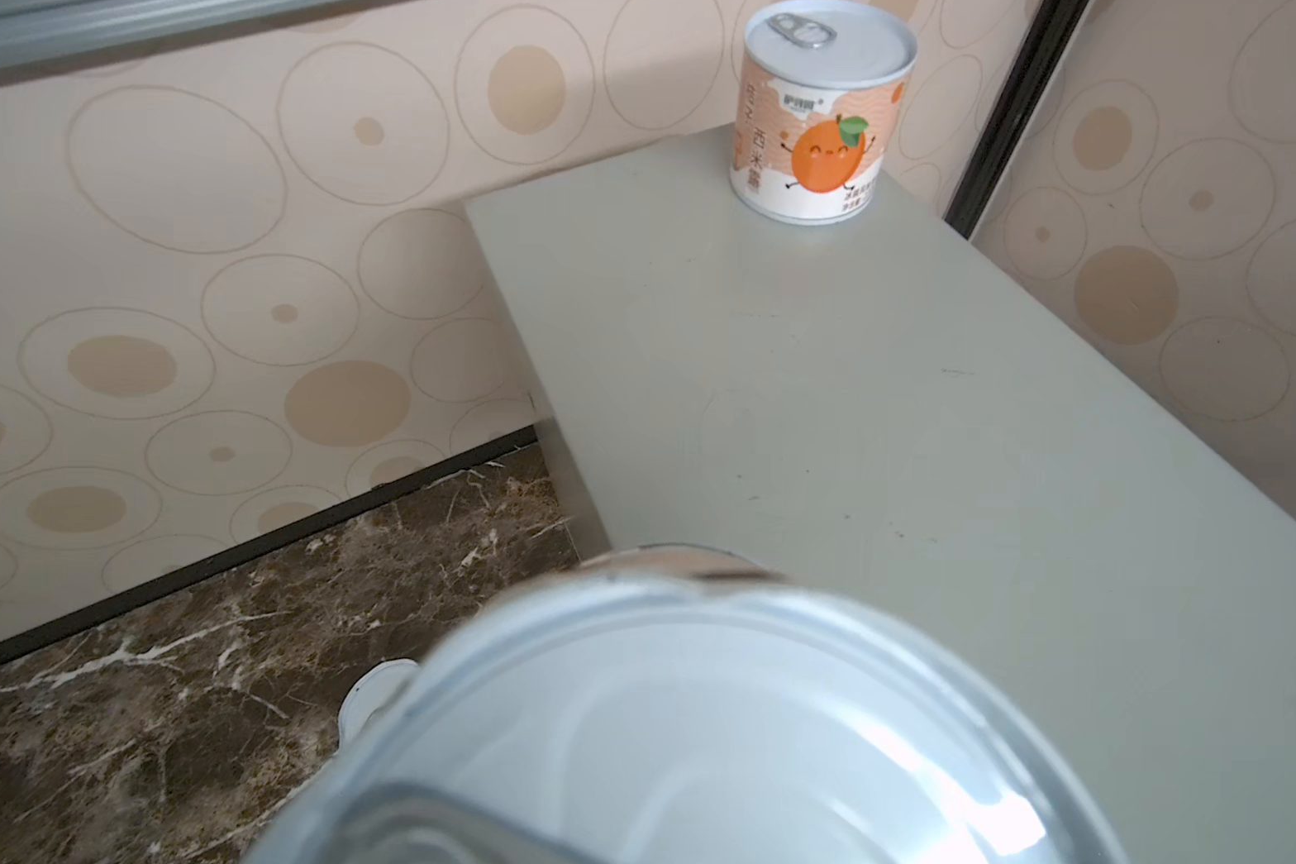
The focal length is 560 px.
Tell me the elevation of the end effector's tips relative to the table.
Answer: Roughly 6.3 centimetres.
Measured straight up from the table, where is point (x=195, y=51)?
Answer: Roughly 2.7 centimetres.
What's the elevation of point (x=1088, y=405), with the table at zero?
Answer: Roughly 0.0 centimetres.
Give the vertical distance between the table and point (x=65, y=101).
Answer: Roughly 1.7 centimetres.
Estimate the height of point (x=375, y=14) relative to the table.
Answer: Roughly 2.8 centimetres.
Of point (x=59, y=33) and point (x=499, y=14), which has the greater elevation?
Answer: Point (x=59, y=33).
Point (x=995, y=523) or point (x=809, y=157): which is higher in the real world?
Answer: Point (x=809, y=157).
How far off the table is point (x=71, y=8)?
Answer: Roughly 6.2 centimetres.
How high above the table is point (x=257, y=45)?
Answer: Roughly 2.5 centimetres.
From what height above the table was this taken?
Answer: Roughly 16.9 centimetres.
